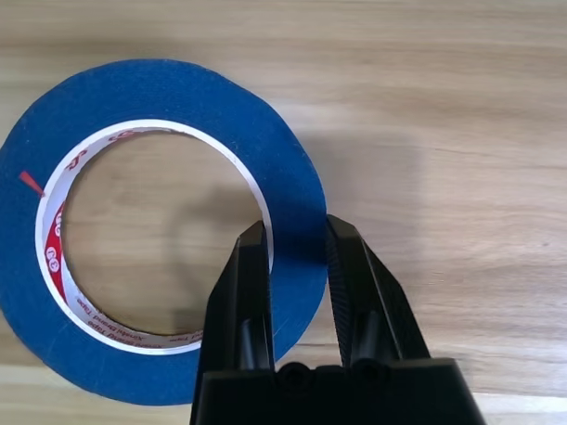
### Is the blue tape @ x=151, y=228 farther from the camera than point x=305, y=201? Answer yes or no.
yes

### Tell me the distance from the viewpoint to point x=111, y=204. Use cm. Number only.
15.4

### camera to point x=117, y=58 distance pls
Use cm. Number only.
14.6

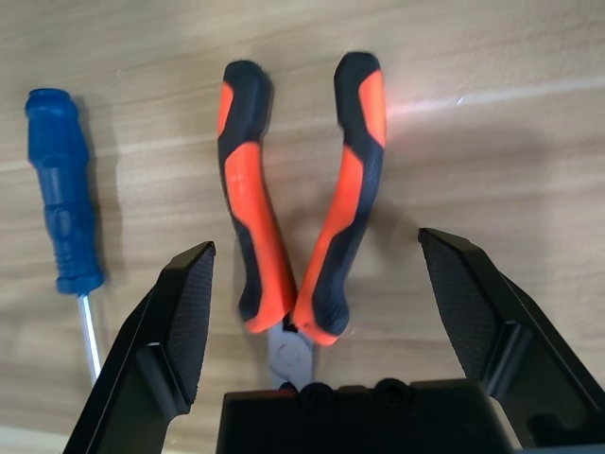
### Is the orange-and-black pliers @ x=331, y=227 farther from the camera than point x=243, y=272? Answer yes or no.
no

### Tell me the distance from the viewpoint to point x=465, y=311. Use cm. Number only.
9.6

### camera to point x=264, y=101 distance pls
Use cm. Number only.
13.6

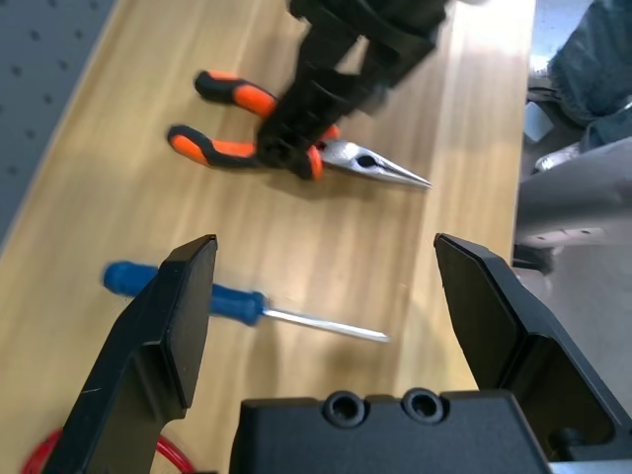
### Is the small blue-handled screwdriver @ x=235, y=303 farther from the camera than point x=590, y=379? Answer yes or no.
yes

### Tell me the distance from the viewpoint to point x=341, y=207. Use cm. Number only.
24.0

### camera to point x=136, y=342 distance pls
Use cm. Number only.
7.9

